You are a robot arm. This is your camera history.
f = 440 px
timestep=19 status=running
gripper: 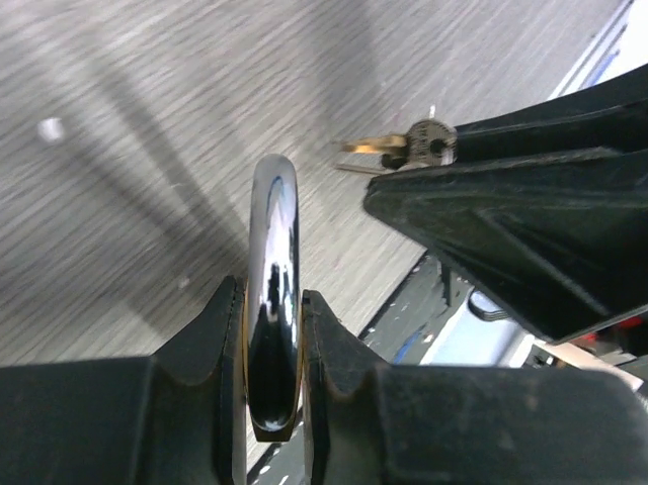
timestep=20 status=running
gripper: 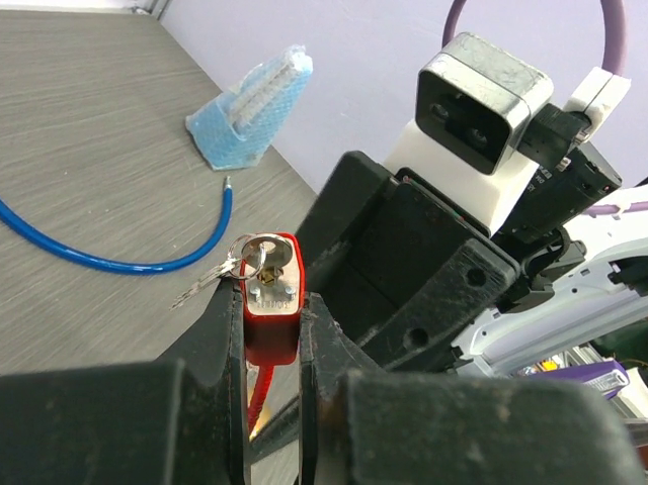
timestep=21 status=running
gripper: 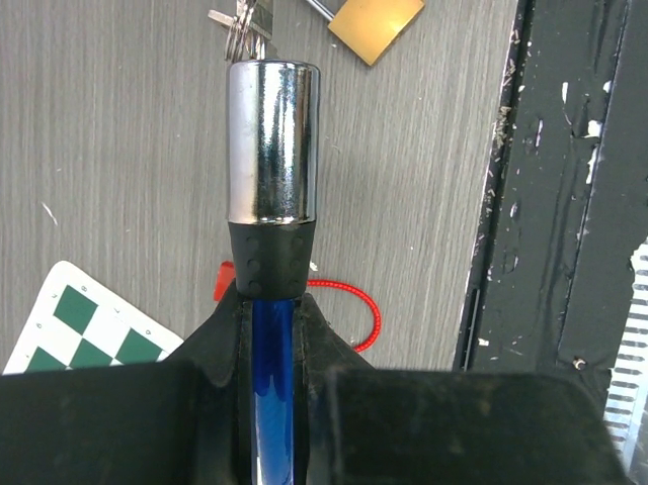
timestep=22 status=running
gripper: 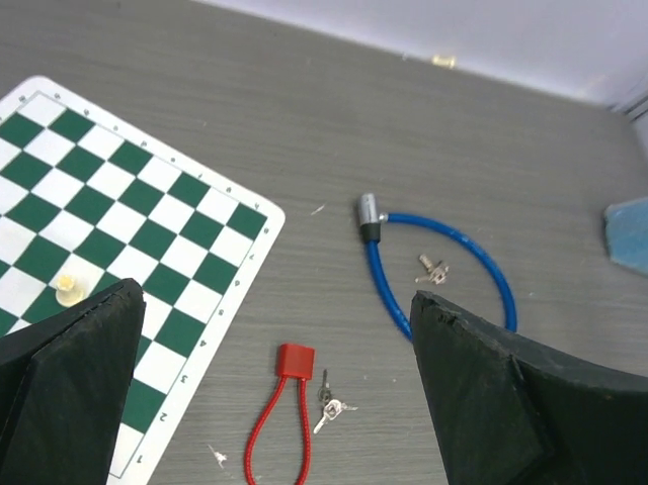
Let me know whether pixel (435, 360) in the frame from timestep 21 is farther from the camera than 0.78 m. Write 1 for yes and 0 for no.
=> 0
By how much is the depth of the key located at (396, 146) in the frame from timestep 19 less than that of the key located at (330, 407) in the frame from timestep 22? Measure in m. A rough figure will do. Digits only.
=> 0.27
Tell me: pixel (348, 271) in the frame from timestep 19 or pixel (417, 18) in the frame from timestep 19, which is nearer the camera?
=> pixel (417, 18) in the frame from timestep 19
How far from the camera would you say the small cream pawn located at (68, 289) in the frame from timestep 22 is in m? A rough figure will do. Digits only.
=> 0.38
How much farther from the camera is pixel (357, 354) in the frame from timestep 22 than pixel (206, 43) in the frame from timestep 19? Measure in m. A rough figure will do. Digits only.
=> 0.36
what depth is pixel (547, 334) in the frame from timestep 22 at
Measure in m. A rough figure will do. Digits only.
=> 0.58
